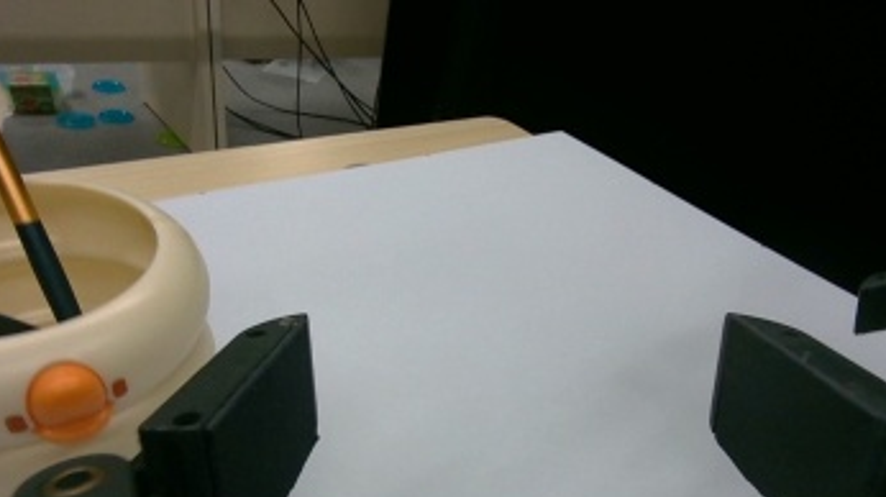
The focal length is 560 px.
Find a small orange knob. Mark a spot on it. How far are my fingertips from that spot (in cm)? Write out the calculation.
Where the fingertips would meet: at (518, 344), depth ≈ 11.4 cm
Small orange knob: at (70, 406), depth ≈ 13.8 cm
Forward = object depth - fingertip depth = 13.8 - 11.4 = 2.4 cm
Right of the fingertips ≈ -11.0 cm
Down from the fingertips ≈ 1.7 cm
Total distance = √(forward² + right² + down²) = √(2.4² + (-11.0)² + 1.7²) = 11.4 cm
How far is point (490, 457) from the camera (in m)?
0.262
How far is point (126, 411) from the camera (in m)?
0.162
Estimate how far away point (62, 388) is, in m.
0.137
